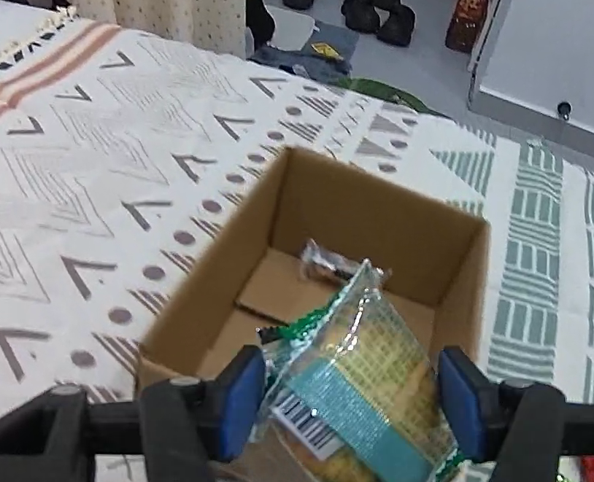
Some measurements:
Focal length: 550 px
Query: How far is the spot at (394, 177) to the spot at (139, 195) (mm)? Answer in a sentence.
Result: My estimate is 244 mm.
Query: I'd like the distance from the camera to the spot at (471, 185). Use mm. Answer in a sentence.
Result: The camera is 533 mm from the spot at (471, 185).
Query: For the spot at (541, 428) and the spot at (139, 195), which is farther from the camera? Answer in a sentence.
Result: That would be the spot at (139, 195).
Query: Find the depth of the spot at (412, 284). Use mm. Tell me briefly.
Result: Estimated at 400 mm.
Query: I need to know which is nearer the camera, the spot at (394, 177) or the spot at (419, 291). Answer in a sentence.
Result: The spot at (419, 291) is closer to the camera.
Query: How far away from the viewer does the spot at (485, 55) sit (mm)? Answer in a sentence.
Result: I'd estimate 1480 mm.
